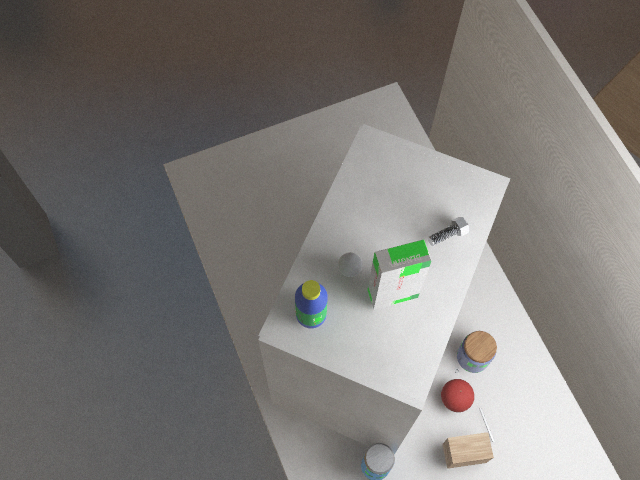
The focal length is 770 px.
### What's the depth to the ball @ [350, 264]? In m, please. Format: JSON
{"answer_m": 1.36}

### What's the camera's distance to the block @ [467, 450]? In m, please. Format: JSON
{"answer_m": 1.70}

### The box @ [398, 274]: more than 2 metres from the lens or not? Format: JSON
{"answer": false}

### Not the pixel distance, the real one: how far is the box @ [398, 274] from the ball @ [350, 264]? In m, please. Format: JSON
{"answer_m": 0.14}

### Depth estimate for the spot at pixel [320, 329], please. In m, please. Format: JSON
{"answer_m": 1.36}

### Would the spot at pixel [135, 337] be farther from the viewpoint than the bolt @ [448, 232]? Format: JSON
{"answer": true}

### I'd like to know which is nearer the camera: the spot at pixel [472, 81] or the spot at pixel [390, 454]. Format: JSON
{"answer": "spot at pixel [390, 454]"}

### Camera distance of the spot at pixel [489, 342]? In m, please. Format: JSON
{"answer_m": 1.78}

